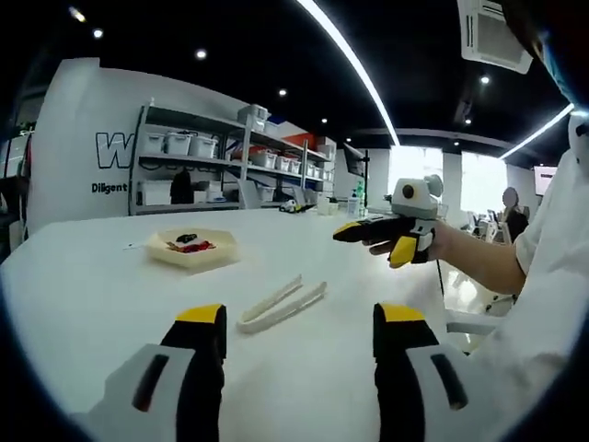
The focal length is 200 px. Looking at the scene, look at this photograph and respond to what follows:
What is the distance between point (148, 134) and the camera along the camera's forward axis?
147.0 cm

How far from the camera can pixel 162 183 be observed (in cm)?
187.1

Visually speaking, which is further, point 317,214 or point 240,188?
point 240,188

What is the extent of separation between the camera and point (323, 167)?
4772 mm

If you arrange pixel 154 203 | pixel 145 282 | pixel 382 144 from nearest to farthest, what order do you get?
pixel 145 282
pixel 154 203
pixel 382 144

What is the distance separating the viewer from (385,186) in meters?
5.13

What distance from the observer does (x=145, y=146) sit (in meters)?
1.48

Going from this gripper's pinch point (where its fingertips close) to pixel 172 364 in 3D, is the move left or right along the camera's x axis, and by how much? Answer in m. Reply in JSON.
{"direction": "left", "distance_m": 0.045}

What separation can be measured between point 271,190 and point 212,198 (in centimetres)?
113.3

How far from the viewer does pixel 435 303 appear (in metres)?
0.21

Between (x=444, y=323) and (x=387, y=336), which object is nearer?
(x=387, y=336)

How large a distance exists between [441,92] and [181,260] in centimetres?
400.1

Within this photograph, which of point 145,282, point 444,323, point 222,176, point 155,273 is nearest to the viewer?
point 444,323

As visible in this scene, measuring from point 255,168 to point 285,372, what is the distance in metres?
2.81

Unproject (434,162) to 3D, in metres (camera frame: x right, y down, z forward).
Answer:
(3.837, -1.632, 4.312)

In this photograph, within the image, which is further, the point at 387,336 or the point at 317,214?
the point at 317,214

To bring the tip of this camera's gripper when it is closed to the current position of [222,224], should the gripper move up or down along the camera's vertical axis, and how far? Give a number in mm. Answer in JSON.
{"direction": "up", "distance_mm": 36}

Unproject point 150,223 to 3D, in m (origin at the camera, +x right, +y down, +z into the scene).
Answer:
(-0.594, 0.011, 0.614)

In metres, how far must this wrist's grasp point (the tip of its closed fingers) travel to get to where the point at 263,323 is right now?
0.09

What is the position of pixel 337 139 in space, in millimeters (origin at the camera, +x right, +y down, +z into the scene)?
(1152, -2410, 5360)

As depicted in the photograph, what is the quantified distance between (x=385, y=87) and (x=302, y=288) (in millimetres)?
3741

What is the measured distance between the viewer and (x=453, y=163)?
398.3 cm

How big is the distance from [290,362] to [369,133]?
5.55 meters

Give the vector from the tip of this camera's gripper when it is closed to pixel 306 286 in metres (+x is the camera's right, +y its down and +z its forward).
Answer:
(0.015, 0.049, 0.157)

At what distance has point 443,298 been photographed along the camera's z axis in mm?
224

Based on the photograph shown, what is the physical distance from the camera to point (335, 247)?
52.0cm

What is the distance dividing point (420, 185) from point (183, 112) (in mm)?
2410
